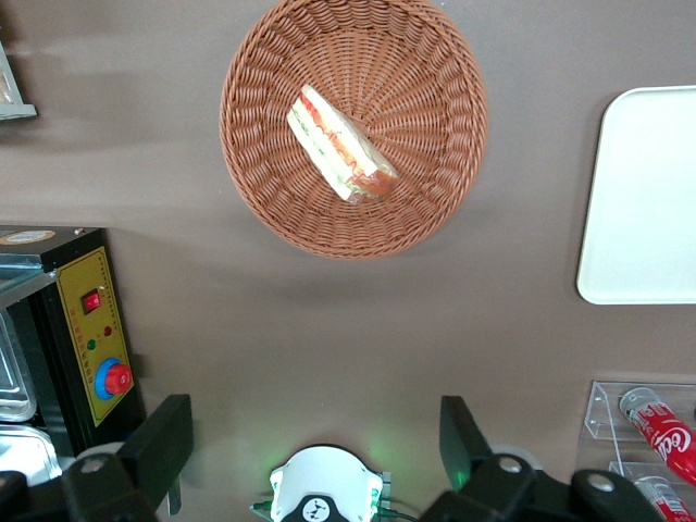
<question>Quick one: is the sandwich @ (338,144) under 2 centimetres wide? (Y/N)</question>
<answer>N.</answer>
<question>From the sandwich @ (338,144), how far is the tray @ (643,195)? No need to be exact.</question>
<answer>38 centimetres.</answer>
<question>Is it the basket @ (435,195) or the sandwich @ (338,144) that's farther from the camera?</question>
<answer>The basket.</answer>
